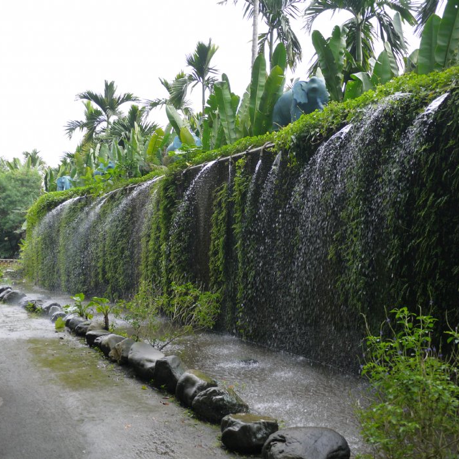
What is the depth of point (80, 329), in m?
7.668
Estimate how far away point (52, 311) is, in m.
10.016
